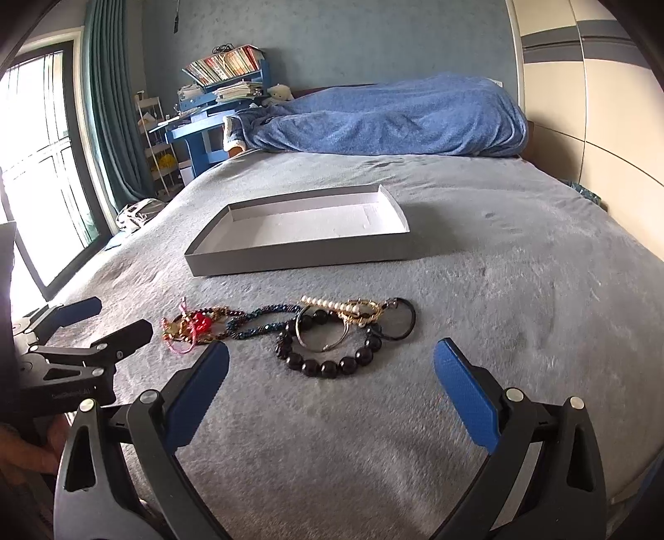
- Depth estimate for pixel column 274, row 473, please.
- Its depth is about 0.122m.
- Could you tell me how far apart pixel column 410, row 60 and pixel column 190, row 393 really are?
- 2.026m
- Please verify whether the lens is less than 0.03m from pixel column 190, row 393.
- Nope.
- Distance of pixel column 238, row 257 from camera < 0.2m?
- Nope.
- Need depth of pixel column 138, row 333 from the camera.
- Close to 0.134m.
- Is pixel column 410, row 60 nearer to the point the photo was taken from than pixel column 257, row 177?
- Nope.
